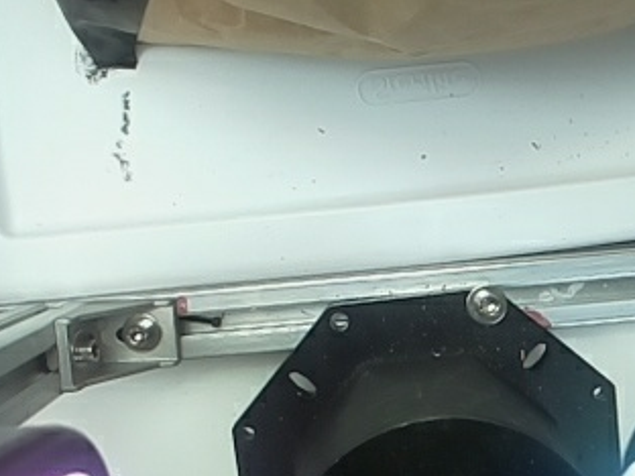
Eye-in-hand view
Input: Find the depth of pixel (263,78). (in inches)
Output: 10.7 inches.
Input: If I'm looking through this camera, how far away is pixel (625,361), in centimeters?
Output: 27.3 centimeters.
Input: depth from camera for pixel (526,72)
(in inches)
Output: 10.6 inches.
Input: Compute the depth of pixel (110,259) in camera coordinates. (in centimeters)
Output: 27.3 centimeters.
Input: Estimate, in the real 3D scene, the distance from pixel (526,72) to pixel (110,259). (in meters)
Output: 0.184 meters.
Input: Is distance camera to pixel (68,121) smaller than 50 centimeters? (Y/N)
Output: Y.
